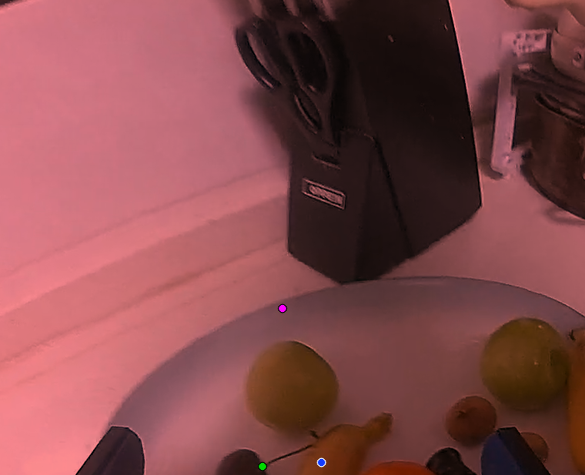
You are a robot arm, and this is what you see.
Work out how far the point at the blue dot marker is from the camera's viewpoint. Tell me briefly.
I'd say 19.4 centimetres.
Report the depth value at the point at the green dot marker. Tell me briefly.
Approximately 20.7 centimetres.
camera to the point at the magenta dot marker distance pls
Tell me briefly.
Looks like 30.2 centimetres.
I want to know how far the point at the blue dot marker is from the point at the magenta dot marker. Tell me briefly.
That's roughly 12.3 centimetres.
